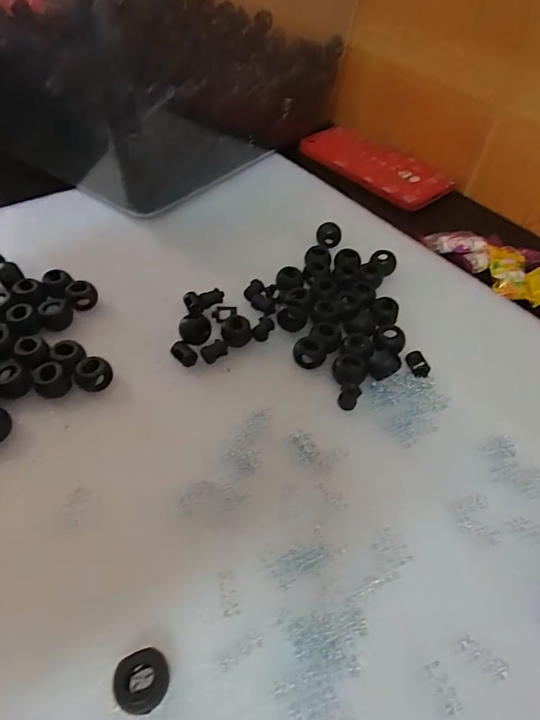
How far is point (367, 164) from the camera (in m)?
0.400
